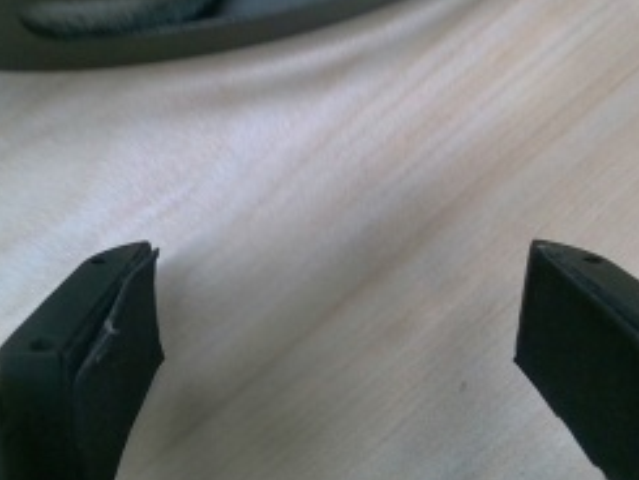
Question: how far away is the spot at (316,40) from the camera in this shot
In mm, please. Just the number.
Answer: 126

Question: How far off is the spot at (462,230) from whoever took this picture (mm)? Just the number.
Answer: 129

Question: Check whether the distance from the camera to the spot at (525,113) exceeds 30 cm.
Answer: no

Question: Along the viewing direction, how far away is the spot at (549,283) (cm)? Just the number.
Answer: 9.2

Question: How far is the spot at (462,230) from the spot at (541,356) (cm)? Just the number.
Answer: 4.1

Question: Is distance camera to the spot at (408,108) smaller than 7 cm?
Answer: no

